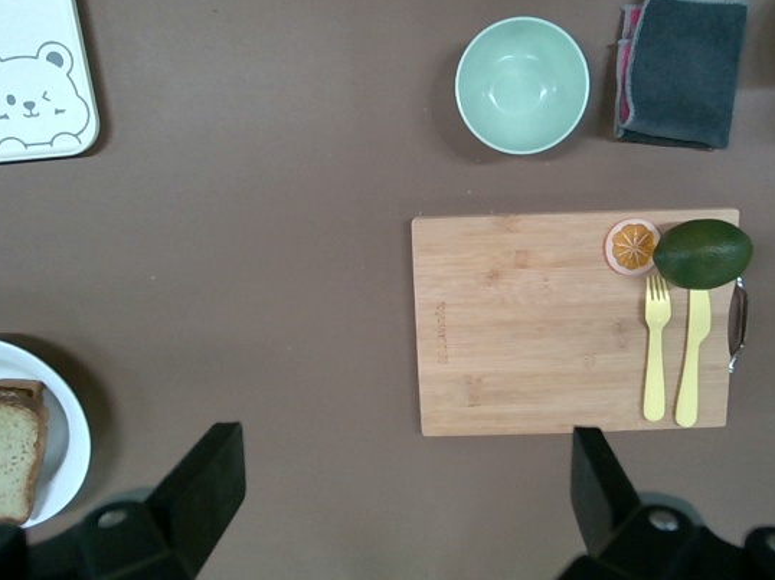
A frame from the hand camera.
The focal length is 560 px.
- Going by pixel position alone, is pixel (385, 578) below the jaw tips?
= yep
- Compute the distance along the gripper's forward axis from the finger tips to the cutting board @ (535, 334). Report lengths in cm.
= 40.9
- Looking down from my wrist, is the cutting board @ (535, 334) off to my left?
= nope
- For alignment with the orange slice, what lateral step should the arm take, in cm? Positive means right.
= +19.9
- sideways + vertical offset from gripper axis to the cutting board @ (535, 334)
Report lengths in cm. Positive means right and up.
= (+10.3, -9.0)
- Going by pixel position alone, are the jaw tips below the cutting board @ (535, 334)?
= yep
